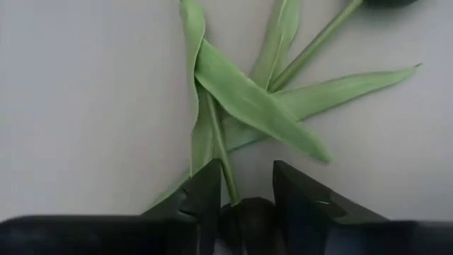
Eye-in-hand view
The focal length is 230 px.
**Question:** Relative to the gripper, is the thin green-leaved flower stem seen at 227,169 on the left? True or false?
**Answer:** true

